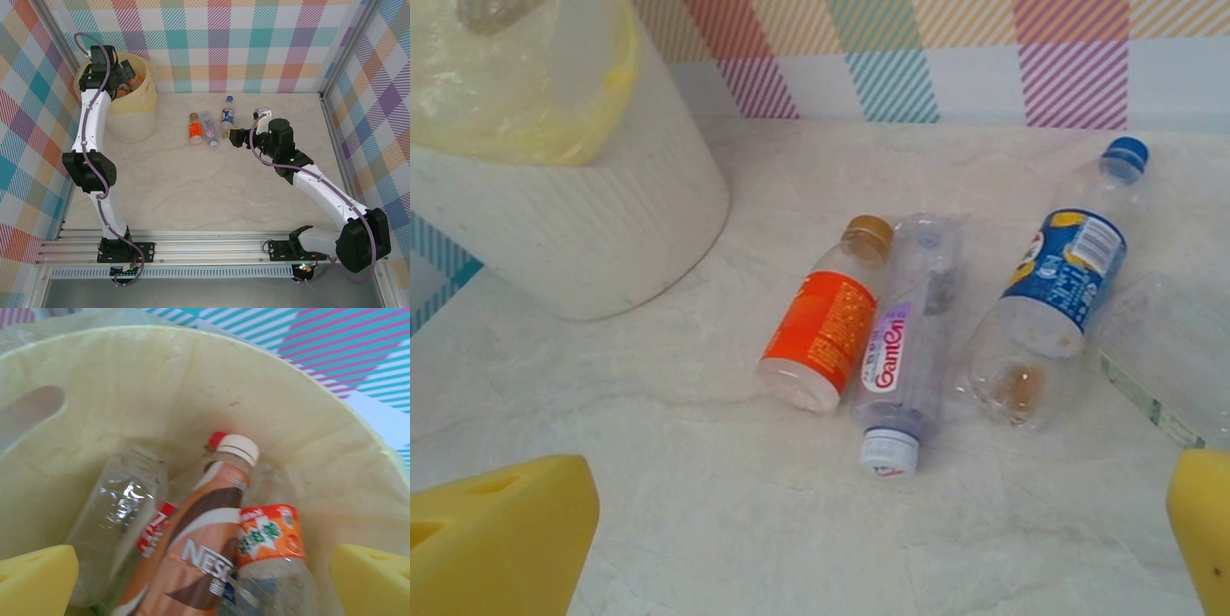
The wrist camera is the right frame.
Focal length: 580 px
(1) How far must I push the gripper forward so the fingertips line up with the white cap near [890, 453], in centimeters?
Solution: It's 17.0 cm.
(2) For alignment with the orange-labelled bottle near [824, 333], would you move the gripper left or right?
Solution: I'd say left.
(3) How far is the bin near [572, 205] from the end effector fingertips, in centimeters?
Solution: I estimate 41.3 cm.
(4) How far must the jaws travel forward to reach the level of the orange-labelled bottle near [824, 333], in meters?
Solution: 0.241 m in the pointing direction.
